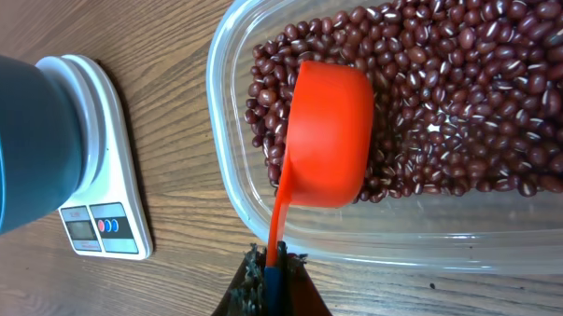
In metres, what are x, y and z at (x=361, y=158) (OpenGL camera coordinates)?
(0.030, 0.000, -0.114)

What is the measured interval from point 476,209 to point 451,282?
1.72 inches

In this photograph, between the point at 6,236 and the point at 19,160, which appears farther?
the point at 6,236

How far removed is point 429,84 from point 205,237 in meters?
0.211

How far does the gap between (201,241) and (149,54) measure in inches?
6.92

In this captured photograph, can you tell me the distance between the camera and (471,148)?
0.132 m

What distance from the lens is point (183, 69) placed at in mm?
253

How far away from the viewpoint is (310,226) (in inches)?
8.08

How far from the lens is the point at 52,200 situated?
0.261m

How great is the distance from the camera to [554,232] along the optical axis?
13.8cm

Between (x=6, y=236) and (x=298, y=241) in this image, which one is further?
(x=6, y=236)

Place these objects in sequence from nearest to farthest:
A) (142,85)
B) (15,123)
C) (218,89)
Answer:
(218,89)
(15,123)
(142,85)

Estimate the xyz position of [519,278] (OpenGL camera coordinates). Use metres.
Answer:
(0.116, -0.059, -0.147)

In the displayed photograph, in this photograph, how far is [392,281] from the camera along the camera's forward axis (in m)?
0.181

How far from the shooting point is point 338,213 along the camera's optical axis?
19.4cm

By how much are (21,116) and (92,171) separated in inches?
3.15

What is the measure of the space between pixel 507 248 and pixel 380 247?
0.039 metres

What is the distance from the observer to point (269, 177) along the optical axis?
0.150 m

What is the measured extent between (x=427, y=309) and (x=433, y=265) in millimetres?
89

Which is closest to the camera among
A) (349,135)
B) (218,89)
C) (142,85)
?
(349,135)

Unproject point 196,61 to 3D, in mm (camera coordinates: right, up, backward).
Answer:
(-69, 78, -244)

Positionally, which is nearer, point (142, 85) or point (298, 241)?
point (298, 241)

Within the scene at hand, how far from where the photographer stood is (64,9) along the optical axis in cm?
34.7
